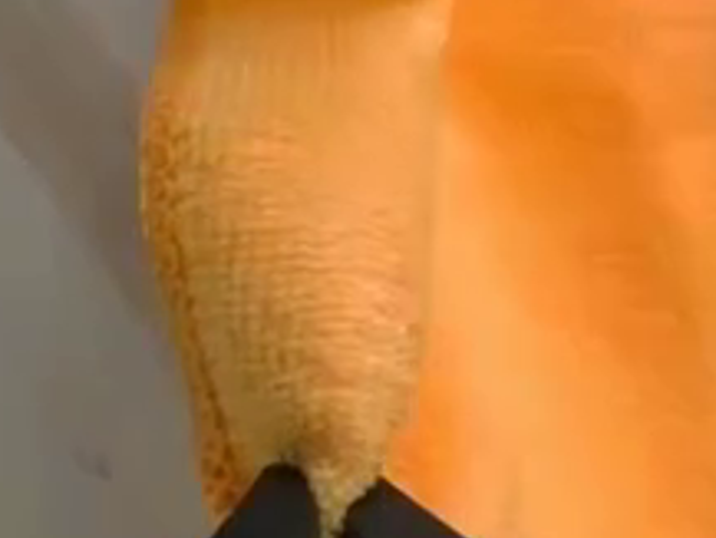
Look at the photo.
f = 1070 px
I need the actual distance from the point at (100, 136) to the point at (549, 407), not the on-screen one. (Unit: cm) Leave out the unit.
10.7
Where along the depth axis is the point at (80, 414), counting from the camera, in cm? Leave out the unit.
21.8
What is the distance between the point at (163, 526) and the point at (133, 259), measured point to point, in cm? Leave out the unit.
5.5
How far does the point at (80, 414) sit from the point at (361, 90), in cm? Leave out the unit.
11.9
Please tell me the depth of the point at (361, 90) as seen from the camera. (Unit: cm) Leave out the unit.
12.7
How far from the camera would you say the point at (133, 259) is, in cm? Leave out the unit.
21.8
